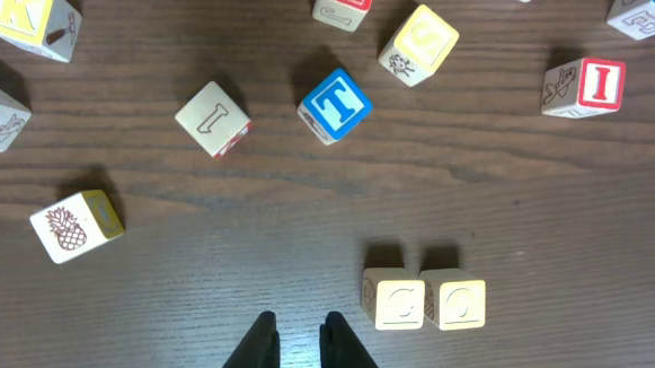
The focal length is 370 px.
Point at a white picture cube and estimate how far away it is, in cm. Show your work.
Pixel: (212, 119)
Endpoints: (193, 98), (235, 142)
Size in the image = √((235 − 193)² + (142 − 98)²) = 61 px
True size ≈ 3.2 cm
Depth = focal length × true size ÷ size in the image = 370 × 3.2 ÷ 61 = 19.4 cm
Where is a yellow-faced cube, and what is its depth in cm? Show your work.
Pixel: (456, 289)
Endpoints: (451, 268), (456, 328)
Size in the image = √((456 − 451)² + (328 − 268)²) = 60 px
True size ≈ 3.7 cm
Depth = focal length × true size ÷ size in the image = 370 × 3.7 ÷ 60 = 22.8 cm
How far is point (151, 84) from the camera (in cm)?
22.4
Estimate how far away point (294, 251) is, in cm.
24.1
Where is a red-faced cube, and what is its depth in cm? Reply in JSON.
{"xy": [583, 88], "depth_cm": 22.2}
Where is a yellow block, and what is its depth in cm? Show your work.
Pixel: (427, 37)
Endpoints: (405, 22), (447, 55)
Size in the image = √((447 − 405)² + (55 − 22)²) = 53 px
True size ≈ 3.1 cm
Depth = focal length × true size ÷ size in the image = 370 × 3.1 ÷ 53 = 21.6 cm
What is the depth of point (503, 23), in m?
0.245
